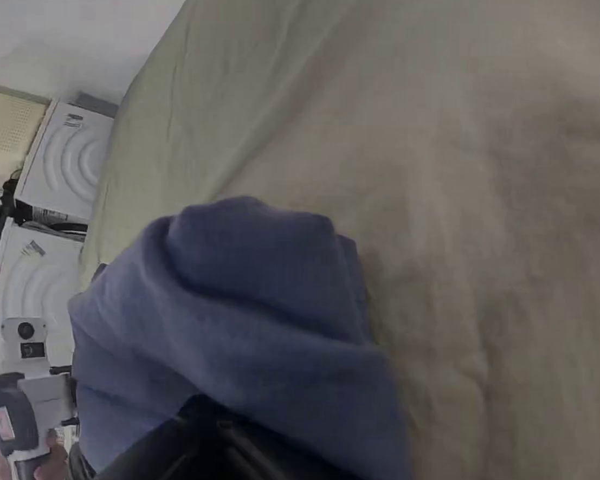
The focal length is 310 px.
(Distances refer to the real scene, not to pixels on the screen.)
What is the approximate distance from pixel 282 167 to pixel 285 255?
6.3 centimetres

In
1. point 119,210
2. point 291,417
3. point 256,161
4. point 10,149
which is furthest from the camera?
point 10,149

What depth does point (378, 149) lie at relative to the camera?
10.4 centimetres

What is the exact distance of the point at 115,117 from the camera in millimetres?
1233

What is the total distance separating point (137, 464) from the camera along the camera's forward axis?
5.0cm

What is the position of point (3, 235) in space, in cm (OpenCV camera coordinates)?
(-109.1, -4.1, 77.7)

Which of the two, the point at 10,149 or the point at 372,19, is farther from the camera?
the point at 10,149

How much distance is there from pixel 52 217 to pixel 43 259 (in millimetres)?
200

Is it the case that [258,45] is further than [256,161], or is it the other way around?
[258,45]

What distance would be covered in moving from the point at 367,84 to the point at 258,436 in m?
0.127

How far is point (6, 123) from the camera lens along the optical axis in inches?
36.80

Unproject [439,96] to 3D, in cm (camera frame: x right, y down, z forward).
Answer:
(4.8, -4.6, 9.0)

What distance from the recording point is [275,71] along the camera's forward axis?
6.55 inches

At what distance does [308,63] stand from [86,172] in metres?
1.320

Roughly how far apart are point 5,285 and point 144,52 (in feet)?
3.643

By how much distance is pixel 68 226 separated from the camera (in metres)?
1.027

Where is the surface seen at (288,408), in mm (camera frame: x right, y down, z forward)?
(-1, 46, 77)

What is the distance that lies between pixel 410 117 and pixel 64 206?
1.318 m

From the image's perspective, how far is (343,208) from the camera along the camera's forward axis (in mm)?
112

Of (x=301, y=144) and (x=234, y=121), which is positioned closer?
(x=301, y=144)

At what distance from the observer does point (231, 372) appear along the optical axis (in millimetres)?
79

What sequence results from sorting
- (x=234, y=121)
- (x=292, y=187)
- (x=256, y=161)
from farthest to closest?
(x=234, y=121), (x=256, y=161), (x=292, y=187)

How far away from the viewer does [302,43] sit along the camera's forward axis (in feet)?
0.501
